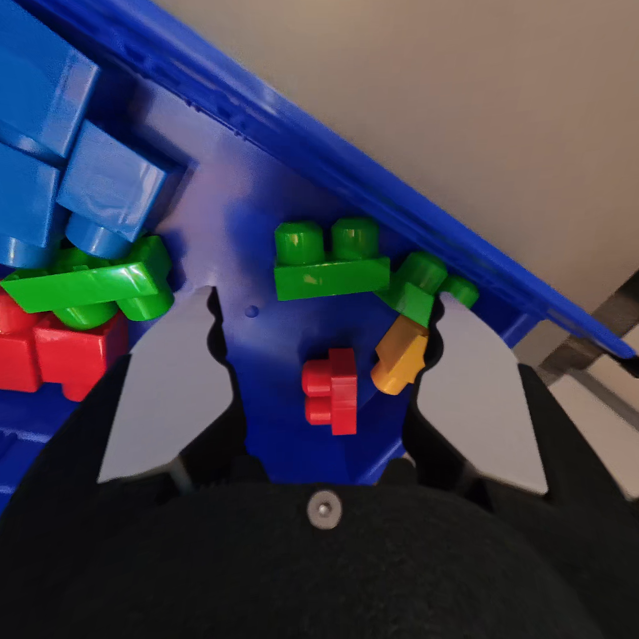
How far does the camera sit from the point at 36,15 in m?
0.098

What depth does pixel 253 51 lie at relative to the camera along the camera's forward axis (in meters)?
0.131

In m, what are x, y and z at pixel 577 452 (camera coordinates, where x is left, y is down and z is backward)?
(-0.056, 0.029, -0.063)

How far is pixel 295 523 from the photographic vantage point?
0.049m

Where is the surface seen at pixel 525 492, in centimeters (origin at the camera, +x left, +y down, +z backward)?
(-4.0, 3.3, -5.7)

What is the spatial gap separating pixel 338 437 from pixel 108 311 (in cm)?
21.4

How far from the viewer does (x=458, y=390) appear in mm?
76

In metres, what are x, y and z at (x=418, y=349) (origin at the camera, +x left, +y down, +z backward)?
(-0.068, 0.020, -0.198)

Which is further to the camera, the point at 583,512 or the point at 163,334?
the point at 163,334

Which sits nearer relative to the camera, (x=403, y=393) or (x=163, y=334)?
(x=163, y=334)

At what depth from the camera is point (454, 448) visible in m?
0.063

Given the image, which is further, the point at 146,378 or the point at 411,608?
the point at 146,378

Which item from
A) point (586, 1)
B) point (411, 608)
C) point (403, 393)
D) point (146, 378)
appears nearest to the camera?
point (411, 608)

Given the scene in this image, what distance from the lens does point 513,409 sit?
0.072 m

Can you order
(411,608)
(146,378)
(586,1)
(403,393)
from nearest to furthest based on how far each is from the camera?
1. (411,608)
2. (146,378)
3. (586,1)
4. (403,393)

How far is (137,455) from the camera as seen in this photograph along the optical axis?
63mm

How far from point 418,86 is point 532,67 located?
0.063 m

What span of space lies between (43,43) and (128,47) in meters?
0.051

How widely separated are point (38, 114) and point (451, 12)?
0.182 meters

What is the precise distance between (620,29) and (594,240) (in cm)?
12.4

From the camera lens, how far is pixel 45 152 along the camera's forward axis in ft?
0.391

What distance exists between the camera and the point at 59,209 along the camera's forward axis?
0.428 ft

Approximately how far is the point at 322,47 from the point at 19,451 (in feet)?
0.837
